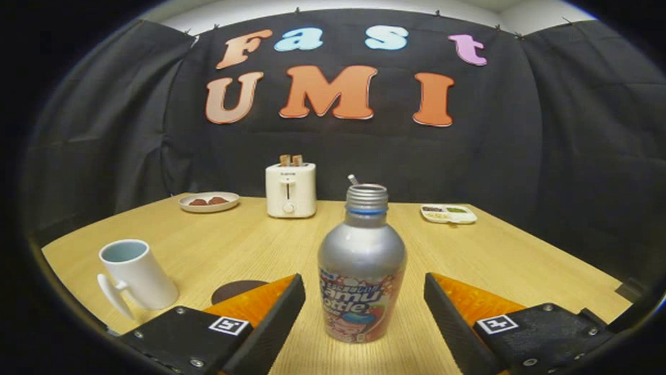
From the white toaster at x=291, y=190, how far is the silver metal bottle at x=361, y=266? approx. 0.505 m
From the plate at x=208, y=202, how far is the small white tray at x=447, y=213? approx. 0.802 m
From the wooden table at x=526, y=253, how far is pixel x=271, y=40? approx. 1.386 m
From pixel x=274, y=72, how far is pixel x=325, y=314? approx. 1.079 m
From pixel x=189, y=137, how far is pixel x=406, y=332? approx. 1.294 m
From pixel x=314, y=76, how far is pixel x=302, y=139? approx. 0.326 m
